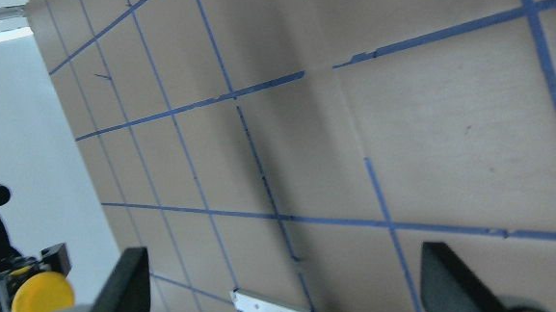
In the wrist camera, up or down from the end effector centerline, how far is the yellow cap near <36, 297>? No need to be exact. Use a full sentence.
According to the wrist camera, the yellow cap near <36, 297> sits relative to the claw's center line at 10 cm down.
How far apart sideways are the gripper tips and the yellow cap near <36, 297>, and in what direction? No need to be exact. Use a full sentence.
For the fingers to line up with the yellow cap near <36, 297>, the hand should shift 16 cm to the left.
Forward distance along the gripper's axis, fingertips to the yellow cap near <36, 297>? No need to be exact. Use a full sentence.
The axial distance from the jaws to the yellow cap near <36, 297> is 14 cm.
